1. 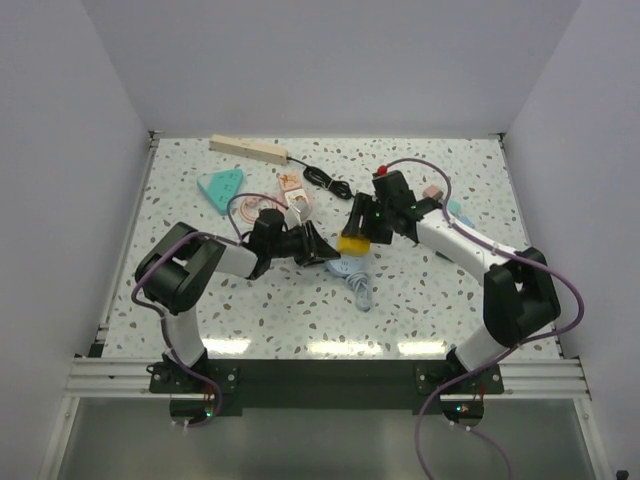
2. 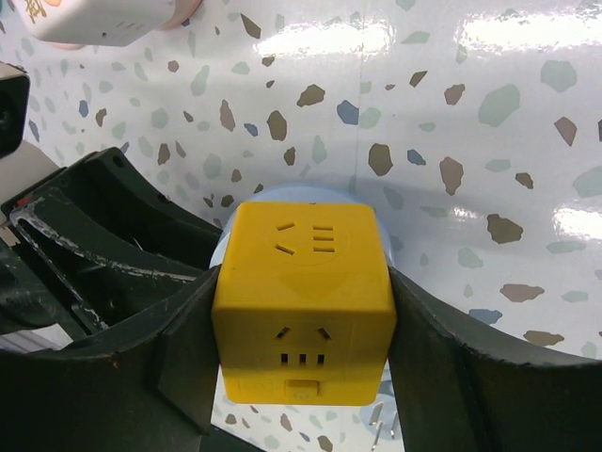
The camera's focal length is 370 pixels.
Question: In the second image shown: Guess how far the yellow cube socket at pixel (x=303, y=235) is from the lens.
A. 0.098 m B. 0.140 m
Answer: B

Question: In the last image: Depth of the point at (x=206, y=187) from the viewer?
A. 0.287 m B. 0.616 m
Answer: A

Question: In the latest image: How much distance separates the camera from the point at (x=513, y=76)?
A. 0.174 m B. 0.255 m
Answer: A

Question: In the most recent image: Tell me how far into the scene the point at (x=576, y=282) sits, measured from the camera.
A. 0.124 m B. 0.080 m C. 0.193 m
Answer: C

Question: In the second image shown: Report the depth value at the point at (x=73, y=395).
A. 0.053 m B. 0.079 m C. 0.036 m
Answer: A

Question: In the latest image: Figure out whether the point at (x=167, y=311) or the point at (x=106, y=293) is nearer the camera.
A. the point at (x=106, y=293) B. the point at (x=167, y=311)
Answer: B

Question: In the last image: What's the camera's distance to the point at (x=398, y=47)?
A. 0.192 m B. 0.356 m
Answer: A

